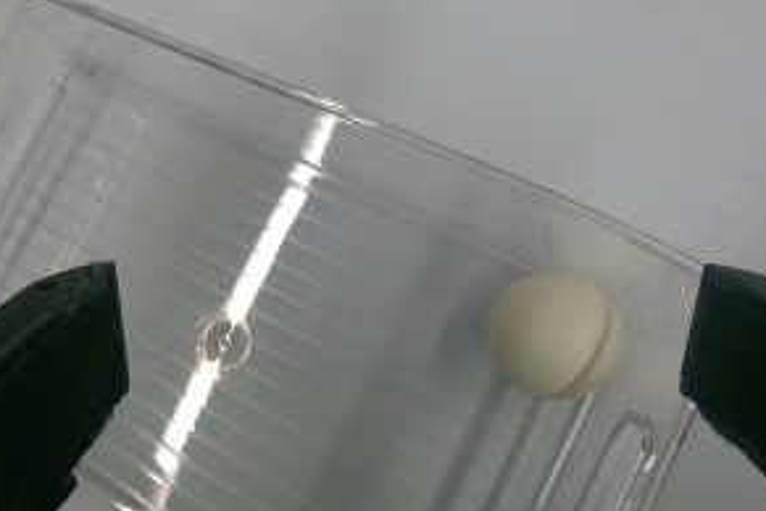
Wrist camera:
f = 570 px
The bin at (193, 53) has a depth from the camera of 25 cm.
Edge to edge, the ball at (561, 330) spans 4 cm.
